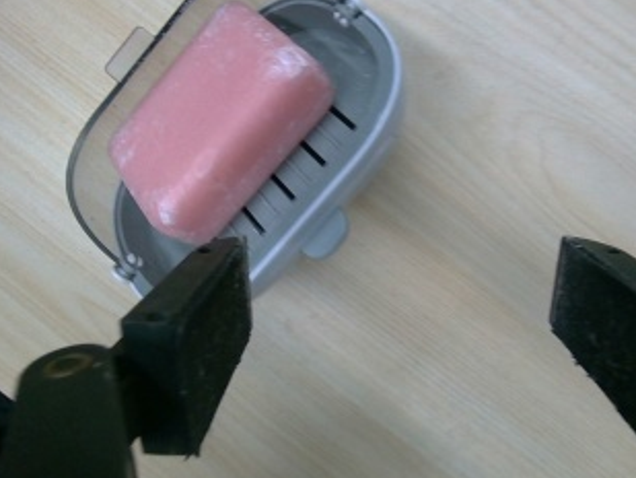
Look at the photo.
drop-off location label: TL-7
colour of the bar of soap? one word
Pink
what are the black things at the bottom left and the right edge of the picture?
They're the fingers of the gripper.
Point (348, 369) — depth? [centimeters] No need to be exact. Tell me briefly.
The depth of point (348, 369) is 21 cm.
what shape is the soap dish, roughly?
It's roughly oval, with rounded ends.
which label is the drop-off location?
The drop-off location is labelled TL-7.
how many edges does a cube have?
A cube has 12 edges.
